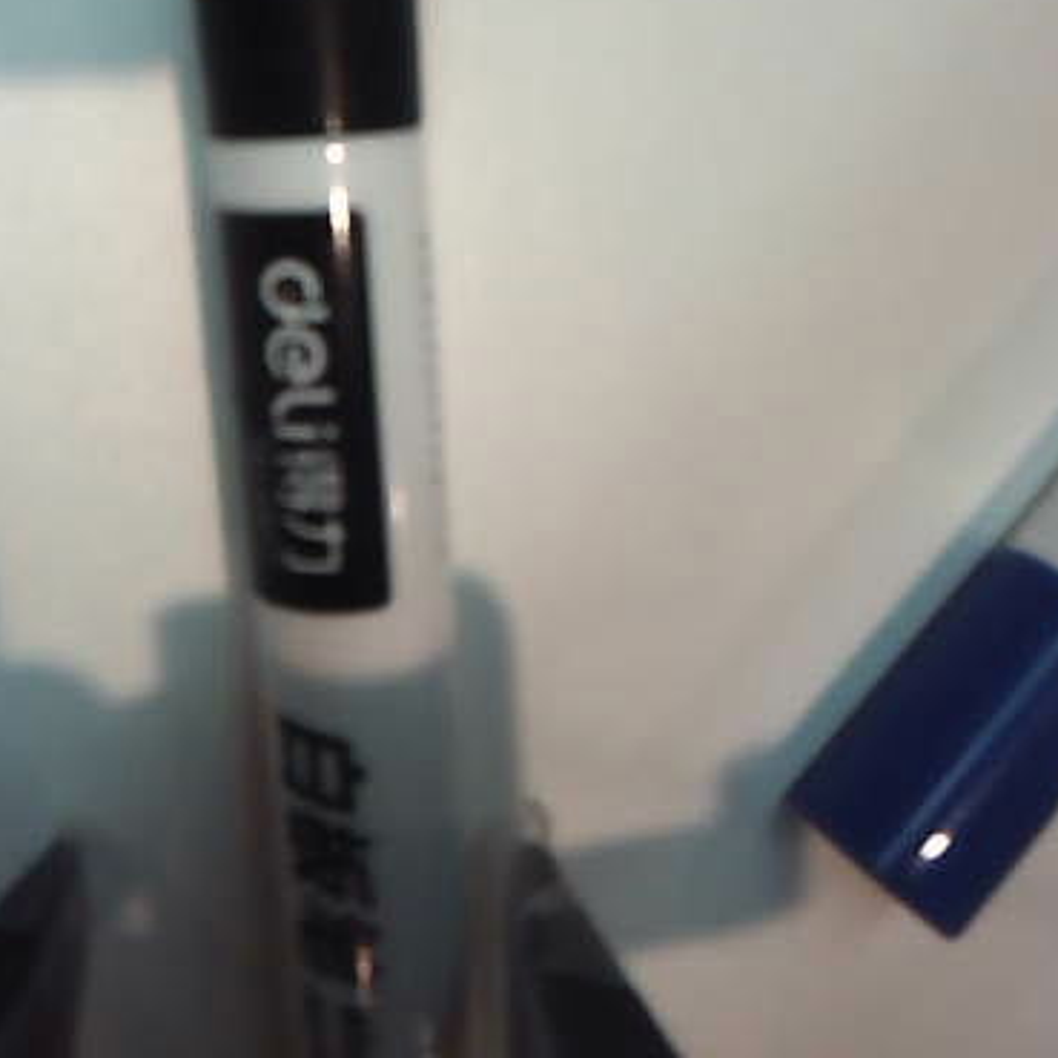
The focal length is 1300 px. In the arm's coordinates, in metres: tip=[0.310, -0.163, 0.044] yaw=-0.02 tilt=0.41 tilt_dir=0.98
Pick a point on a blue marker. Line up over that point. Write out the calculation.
Blue marker: at (1027, 686)
Going straight down, the gripper lands at: (289, 881)
Offset right in the picture ≈ 0.064 m
Offset up in the picture ≈ 0.009 m
Picture right, in the arm's axes = (cos(yaw), sin(yaw)) = (cos(-0.02), sin(-0.02)) = (1.000, -0.020)
Picture up, in the arm's axes = (-sin(yaw), cos(yaw)) = (0.020, 1.000)
Move = offset right × picture right + offset up × picture up = 0.064 × (1.000, -0.020) + 0.009 × (0.020, 1.000) = (0.064, 0.008) m
New position = tip + move = (0.310, -0.163) + (0.064, 0.008) = (0.374, -0.155) m
Length of the move = √(0.064² + 0.008²) = 0.064 m
Lined up to begin with (within 0.02 m)? 0.064 ≥ 0.02, so no
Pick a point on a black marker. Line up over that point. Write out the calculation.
Black marker: at (313, 256)
Going straight down, the gripper lands at: (289, 881)
Offset right in the picture ≈ 0.000 m
Offset up in the picture ≈ 0.046 m
Picture right, in the arm's axes = (cos(yaw), sin(yaw)) = (cos(-0.02), sin(-0.02)) = (1.000, -0.020)
Picture up, in the arm's axes = (-sin(yaw), cos(yaw)) = (0.020, 1.000)
Move = offset right × picture right + offset up × picture up = 0.000 × (1.000, -0.020) + 0.046 × (0.020, 1.000) = (0.001, 0.046) m
New position = tip + move = (0.310, -0.163) + (0.001, 0.046) = (0.311, -0.117) m
Length of the move = √(0.001² + 0.046²) = 0.046 m
Lined up to begin with (within 0.02 m)? 0.046 ≥ 0.02, so no
